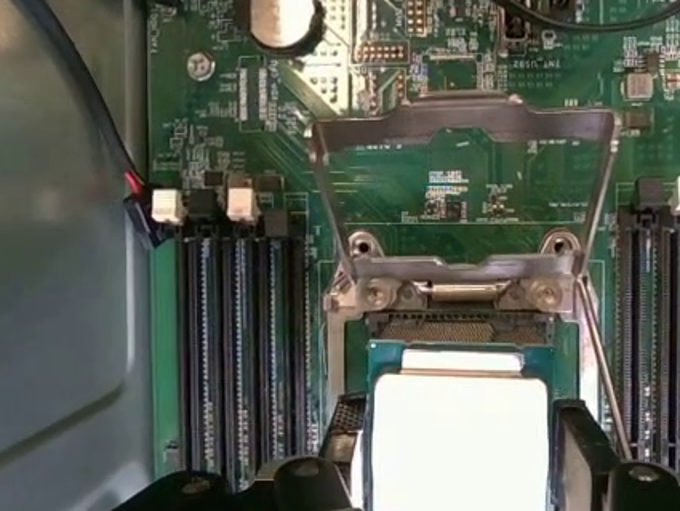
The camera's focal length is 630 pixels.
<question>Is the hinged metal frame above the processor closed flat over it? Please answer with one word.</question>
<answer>No</answer>
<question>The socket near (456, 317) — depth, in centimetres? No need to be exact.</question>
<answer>17</answer>
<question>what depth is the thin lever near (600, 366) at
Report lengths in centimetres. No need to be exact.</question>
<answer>16</answer>
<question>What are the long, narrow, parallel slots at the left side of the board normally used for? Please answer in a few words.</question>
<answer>Holding computer memory modules</answer>
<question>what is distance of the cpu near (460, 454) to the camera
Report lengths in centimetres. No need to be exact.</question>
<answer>14</answer>
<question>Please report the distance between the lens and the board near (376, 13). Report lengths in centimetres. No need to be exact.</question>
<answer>18</answer>
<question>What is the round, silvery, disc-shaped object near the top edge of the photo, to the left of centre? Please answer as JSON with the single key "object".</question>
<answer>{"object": "coin cell battery"}</answer>
